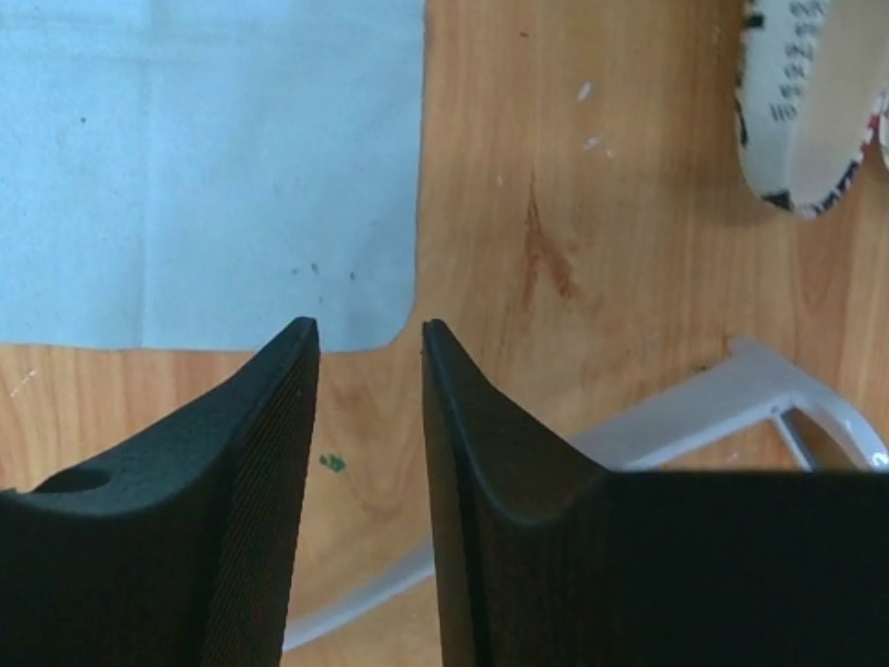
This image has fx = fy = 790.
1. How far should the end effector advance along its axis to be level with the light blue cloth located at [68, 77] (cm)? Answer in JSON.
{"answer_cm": 4.4}
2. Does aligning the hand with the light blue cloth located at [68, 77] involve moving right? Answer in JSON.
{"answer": false}
